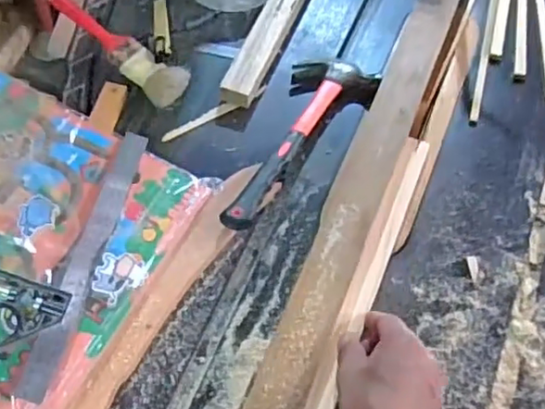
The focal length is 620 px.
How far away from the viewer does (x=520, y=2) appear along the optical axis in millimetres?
846

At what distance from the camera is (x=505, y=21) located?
2.704ft

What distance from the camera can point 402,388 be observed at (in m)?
0.493

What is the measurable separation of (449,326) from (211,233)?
248 millimetres

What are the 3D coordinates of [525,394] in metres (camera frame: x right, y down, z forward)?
(0.228, 0.173, 0.580)

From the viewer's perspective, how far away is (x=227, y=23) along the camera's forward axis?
827 millimetres

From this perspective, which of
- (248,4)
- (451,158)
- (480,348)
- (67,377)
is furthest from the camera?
(248,4)

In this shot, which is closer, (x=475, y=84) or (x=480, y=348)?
(x=480, y=348)

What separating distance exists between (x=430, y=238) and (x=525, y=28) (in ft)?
1.098

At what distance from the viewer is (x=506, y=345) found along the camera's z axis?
604mm

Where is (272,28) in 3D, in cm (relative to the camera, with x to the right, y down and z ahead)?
(-0.1, -21.8, 78.5)

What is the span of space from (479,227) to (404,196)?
0.269ft

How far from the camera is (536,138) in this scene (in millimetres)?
736

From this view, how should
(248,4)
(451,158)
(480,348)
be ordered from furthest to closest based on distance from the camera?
(248,4) → (451,158) → (480,348)

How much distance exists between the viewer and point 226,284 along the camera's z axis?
625 millimetres

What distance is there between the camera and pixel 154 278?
0.597 m

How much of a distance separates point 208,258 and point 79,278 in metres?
0.128

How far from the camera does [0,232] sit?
1.938 ft

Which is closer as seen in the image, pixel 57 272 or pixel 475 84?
pixel 57 272

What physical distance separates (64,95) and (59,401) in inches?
14.35

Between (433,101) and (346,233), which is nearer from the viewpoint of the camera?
(346,233)

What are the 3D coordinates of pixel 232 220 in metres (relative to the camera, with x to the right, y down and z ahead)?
(-0.041, 0.016, 0.619)

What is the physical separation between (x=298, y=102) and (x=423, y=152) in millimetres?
152
